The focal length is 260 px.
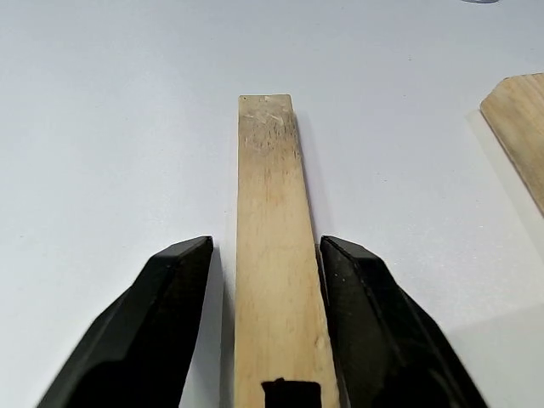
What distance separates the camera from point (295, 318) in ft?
0.243

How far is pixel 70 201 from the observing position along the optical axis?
4.25 inches

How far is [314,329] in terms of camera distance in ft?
0.238

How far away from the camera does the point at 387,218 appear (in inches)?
4.20

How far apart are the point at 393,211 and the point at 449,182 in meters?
0.031

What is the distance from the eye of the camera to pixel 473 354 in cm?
8.3

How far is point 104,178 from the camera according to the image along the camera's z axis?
0.374 feet

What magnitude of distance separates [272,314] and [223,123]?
100 mm

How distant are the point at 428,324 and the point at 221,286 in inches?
2.69

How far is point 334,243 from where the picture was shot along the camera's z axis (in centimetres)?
8.8

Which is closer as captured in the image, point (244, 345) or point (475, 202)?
point (244, 345)

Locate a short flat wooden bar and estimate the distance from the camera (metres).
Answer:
(272, 256), 0.086 metres

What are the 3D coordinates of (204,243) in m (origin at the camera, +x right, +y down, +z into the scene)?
(-0.024, 0.007, 0.091)

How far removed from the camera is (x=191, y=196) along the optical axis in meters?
0.112

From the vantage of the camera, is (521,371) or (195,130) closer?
(521,371)

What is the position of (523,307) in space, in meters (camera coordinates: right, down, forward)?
(0.088, 0.030, 0.089)

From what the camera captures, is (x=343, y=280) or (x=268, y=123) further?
(x=268, y=123)

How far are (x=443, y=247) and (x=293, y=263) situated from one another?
6.1 cm
